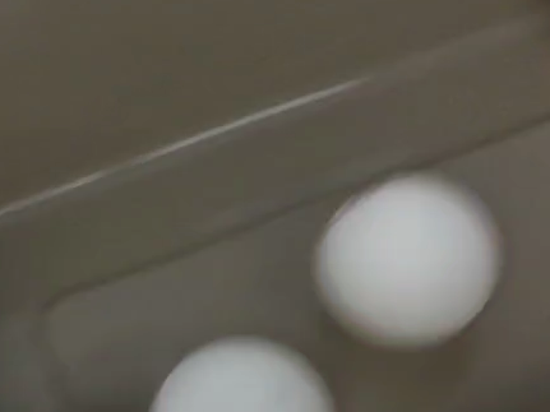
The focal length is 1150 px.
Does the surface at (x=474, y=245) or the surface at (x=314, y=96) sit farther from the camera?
the surface at (x=314, y=96)
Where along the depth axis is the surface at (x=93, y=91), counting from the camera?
28.4 cm
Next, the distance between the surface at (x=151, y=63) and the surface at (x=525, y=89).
11.2 cm
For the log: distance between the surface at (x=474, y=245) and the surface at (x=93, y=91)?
9.8 cm
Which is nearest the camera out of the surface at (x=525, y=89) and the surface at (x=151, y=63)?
the surface at (x=151, y=63)
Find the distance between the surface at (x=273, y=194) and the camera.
31.2 cm
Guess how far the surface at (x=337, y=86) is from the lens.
32.7 cm
